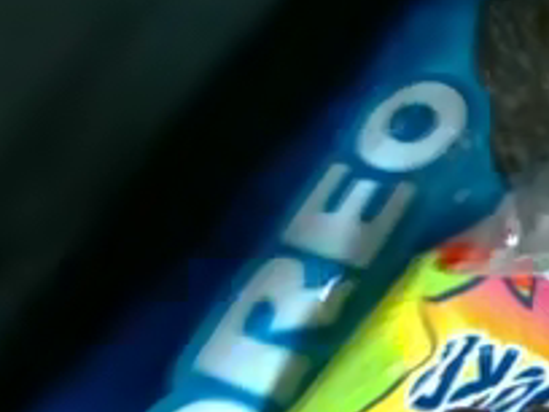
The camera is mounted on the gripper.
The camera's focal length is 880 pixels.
Query: If I'm looking through this camera, how far away is the Oreo packet at (x=275, y=359) (inches)?
Result: roughly 5.4 inches
Query: If I'm looking through this camera, how far away is pixel (x=100, y=372) (inches)?
Result: roughly 5.7 inches
Query: If I'm looking through this camera, how far away is pixel (x=133, y=351) (inches)?
Result: roughly 5.6 inches
Query: If I'm looking through this camera, how far away is pixel (x=262, y=402) (inches)?
Result: roughly 5.5 inches
Query: If I'm looking through this camera, how far away is pixel (x=227, y=375) (inches)?
Result: roughly 5.5 inches
Query: If I'm looking through this camera, how far away is pixel (x=213, y=389) (inches)?
Result: roughly 5.5 inches
Query: Using depth, how far is pixel (x=262, y=402) from the Oreo packet at (x=275, y=359) (inches)?
Result: roughly 0.3 inches
Query: At what distance from the camera does pixel (x=297, y=44) appear (inches)?
Result: roughly 5.5 inches
